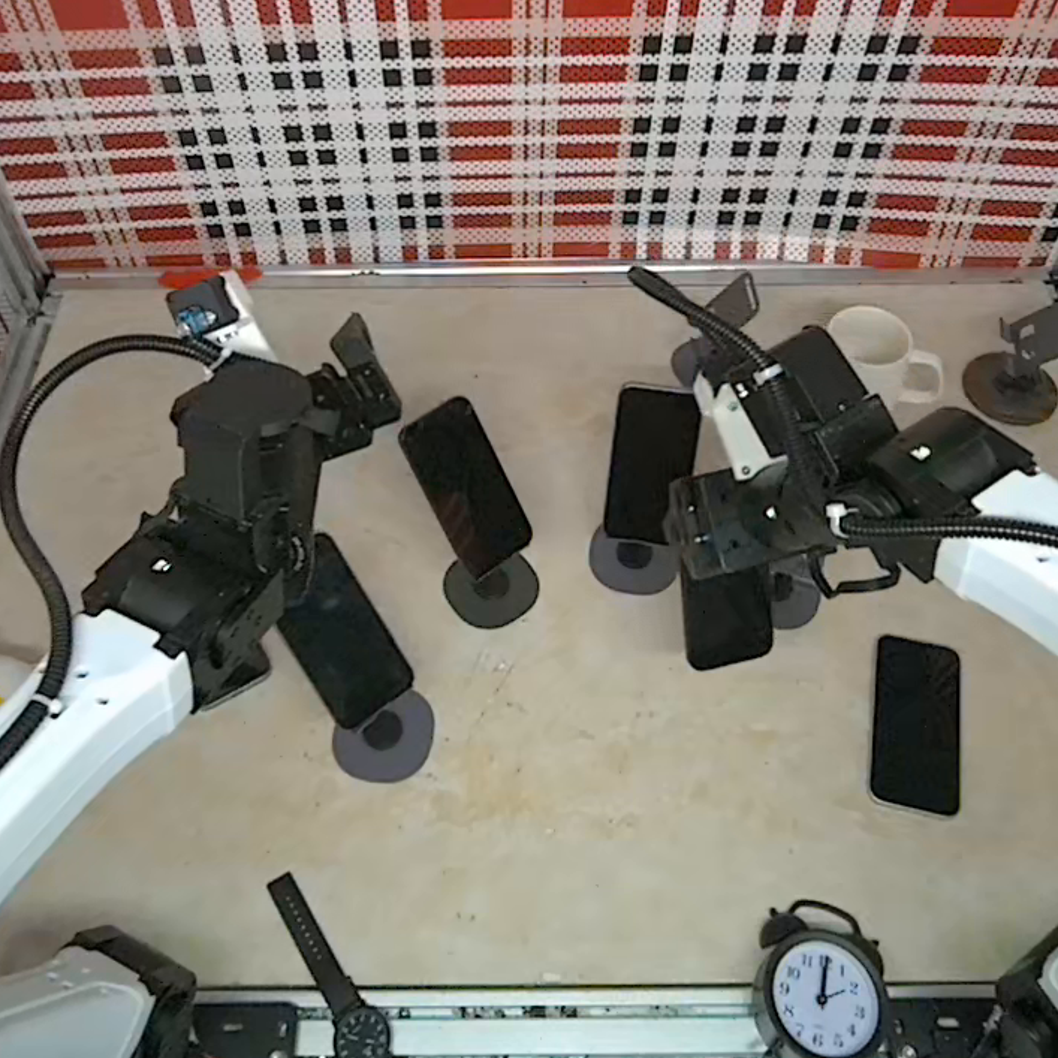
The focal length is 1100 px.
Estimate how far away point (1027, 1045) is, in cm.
65.5
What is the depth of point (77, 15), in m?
1.017
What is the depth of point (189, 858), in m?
0.847
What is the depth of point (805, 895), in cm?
82.4
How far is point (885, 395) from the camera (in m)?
1.085
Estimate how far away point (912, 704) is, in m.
0.917
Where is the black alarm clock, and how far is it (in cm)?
(819, 992), 75.5 cm
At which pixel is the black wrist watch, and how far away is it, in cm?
(362, 1034), 75.6 cm
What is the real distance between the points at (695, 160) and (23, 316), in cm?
78.1
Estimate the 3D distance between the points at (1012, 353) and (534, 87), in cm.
53.8
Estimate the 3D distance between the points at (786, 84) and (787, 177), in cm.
12.9
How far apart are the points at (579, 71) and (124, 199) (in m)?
0.511
